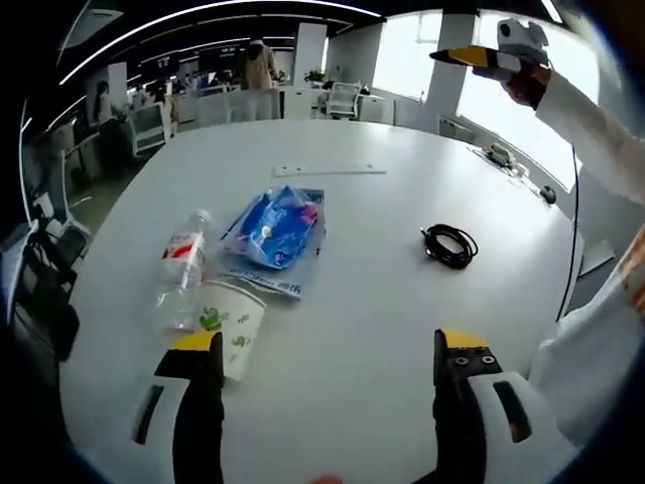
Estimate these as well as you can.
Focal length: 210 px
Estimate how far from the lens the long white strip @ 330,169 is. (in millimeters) Depth: 503 mm.
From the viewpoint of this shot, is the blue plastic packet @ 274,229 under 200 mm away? no
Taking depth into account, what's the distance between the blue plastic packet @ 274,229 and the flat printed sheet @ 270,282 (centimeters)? Around 8.2 cm, point to point.
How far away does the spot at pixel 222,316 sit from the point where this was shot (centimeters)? Looks like 15.7 cm.
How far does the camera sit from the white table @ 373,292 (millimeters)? That's 264 mm.
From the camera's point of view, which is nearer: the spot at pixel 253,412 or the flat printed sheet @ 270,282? The spot at pixel 253,412 sits closer.
